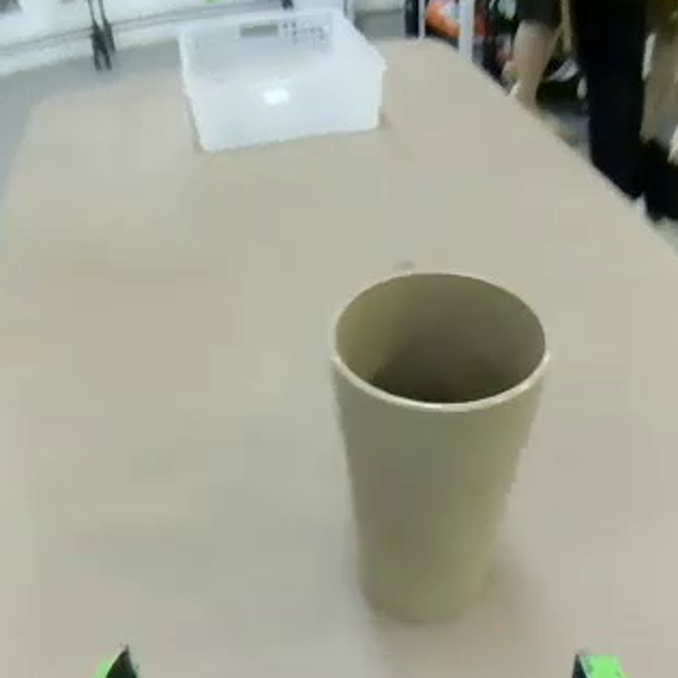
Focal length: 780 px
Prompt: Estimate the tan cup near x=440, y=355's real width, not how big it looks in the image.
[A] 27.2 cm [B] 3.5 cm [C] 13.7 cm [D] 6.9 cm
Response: D

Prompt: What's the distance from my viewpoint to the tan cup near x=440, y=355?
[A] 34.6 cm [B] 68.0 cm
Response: A

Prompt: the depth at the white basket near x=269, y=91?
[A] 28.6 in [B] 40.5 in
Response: A

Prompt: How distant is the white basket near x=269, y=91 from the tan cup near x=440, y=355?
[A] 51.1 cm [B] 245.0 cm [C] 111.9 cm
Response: A

